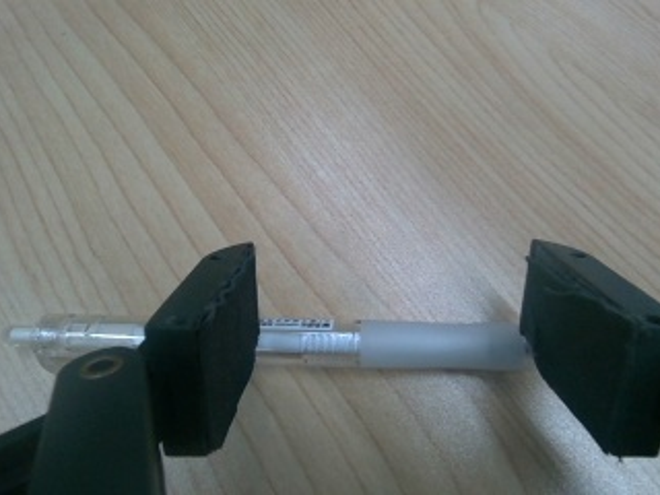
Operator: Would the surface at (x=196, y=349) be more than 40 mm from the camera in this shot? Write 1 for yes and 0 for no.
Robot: 1
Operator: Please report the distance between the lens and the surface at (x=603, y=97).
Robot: 138 mm
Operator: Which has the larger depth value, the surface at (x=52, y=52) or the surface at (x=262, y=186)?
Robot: The surface at (x=52, y=52)
